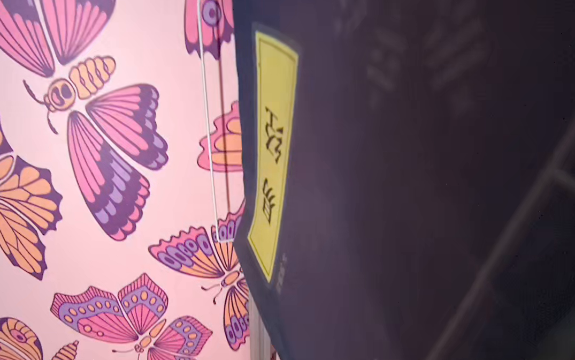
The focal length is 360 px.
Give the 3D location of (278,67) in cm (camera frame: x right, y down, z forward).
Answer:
(-0.4, -3.4, 12.5)

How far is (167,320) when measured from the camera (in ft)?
1.79

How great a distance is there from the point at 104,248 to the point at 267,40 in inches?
17.22

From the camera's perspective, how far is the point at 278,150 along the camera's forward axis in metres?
0.13

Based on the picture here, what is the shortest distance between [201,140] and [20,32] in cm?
21.2

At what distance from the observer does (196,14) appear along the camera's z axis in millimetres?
380

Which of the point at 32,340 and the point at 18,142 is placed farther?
the point at 32,340

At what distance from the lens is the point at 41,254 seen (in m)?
0.44

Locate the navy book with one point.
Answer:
[438,191]

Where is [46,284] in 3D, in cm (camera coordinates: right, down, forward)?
(-35.2, 14.0, 46.0)

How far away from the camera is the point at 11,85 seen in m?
0.35

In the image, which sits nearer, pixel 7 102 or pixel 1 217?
pixel 7 102

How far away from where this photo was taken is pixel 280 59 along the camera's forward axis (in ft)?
0.40

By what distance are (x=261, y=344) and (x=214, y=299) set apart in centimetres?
11.5

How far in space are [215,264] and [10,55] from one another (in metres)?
0.35

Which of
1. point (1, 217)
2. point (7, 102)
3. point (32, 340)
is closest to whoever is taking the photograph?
point (7, 102)

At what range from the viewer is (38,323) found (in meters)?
0.48

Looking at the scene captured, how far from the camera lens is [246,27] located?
5.49 inches
